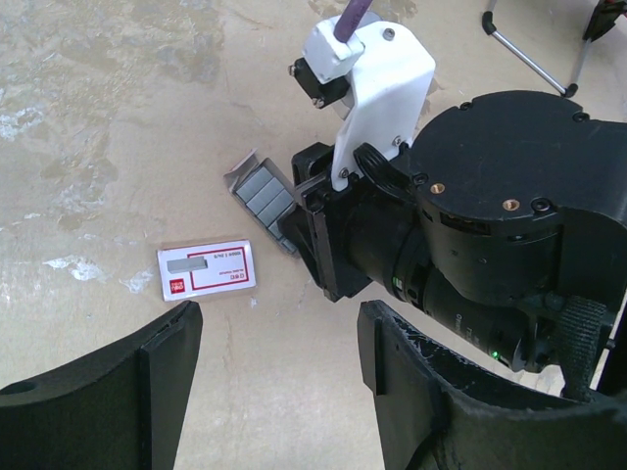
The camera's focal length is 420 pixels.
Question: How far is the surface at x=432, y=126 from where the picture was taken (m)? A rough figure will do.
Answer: 0.14 meters

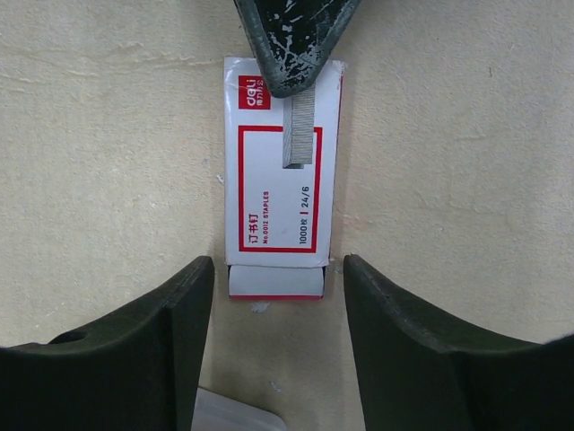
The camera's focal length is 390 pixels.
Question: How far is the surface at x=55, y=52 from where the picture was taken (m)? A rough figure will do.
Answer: 0.14 meters

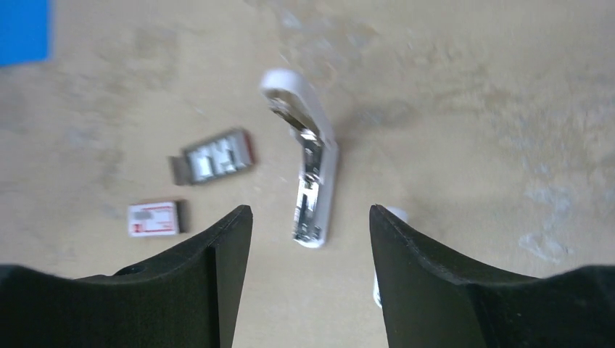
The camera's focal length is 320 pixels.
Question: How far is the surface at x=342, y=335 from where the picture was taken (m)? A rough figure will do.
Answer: 0.30 meters

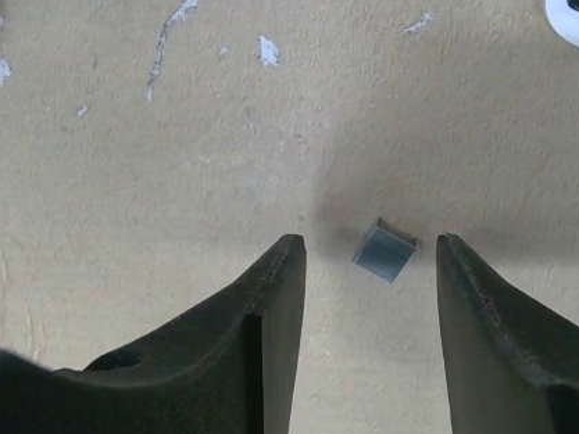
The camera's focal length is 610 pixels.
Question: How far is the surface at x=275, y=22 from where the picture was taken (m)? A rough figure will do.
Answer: 0.14 meters

